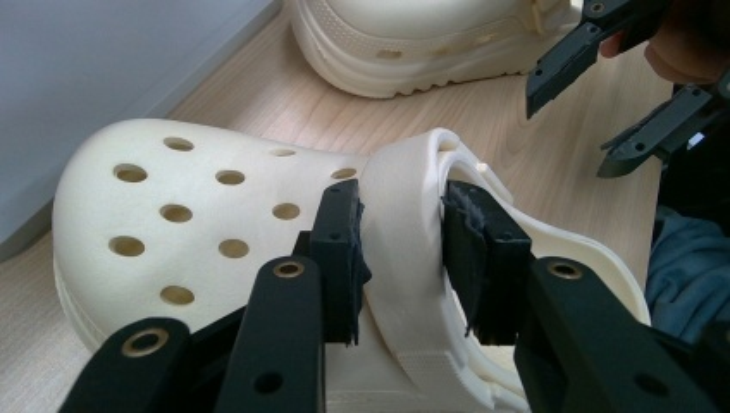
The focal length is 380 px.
What's the camera's distance to pixel x=624, y=157?
14 centimeters
Say how far pixel x=510, y=341 is from pixel x=646, y=171.
31 centimeters
Please tell me the depth of pixel x=228, y=332 as seen from the camera.
7 centimeters
What depth would a depth sensor at the camera report for pixel x=624, y=233?
27 centimeters
For pixel x=646, y=171 and pixel x=124, y=317, which is farther from the camera?
pixel x=646, y=171
Could you work out the distance between pixel x=624, y=157 and pixel x=228, y=332?
15 centimeters
So how far away from us is pixel x=510, y=341 in this picture?
8 centimeters
